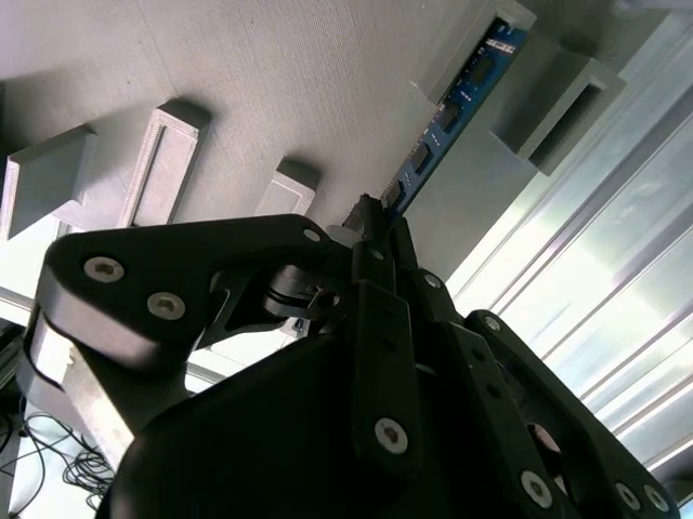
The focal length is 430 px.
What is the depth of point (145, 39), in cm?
14.8
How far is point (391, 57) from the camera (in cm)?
14.8
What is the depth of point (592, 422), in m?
0.10
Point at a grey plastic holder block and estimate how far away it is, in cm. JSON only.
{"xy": [177, 130], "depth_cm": 15.3}
